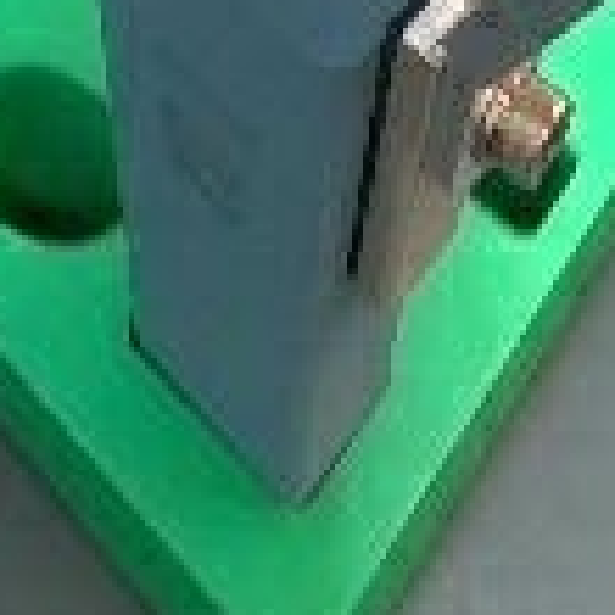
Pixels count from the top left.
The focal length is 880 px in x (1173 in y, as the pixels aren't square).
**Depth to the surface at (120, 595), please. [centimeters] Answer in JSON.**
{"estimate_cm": 22.2}

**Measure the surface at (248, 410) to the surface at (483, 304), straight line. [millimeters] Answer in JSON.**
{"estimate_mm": 66}

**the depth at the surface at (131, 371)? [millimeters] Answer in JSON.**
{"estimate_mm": 194}

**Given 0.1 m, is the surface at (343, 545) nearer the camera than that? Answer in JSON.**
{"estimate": false}

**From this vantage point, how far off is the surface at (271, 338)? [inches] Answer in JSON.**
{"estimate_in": 5.8}

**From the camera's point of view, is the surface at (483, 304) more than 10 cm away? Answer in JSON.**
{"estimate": true}

